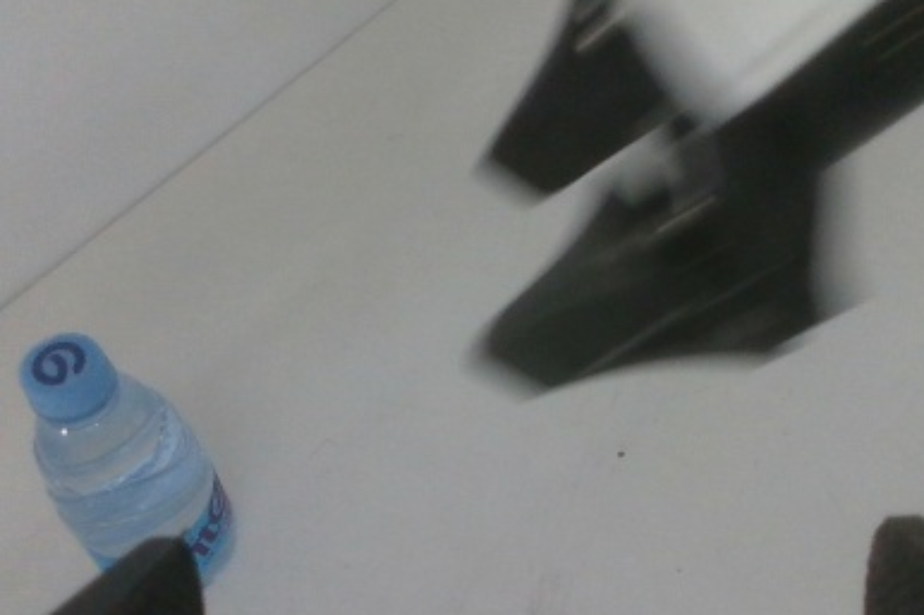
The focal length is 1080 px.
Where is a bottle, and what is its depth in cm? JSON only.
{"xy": [125, 463], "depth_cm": 43.9}
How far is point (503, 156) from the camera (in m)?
0.321
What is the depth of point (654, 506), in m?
0.551
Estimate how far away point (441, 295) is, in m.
0.635
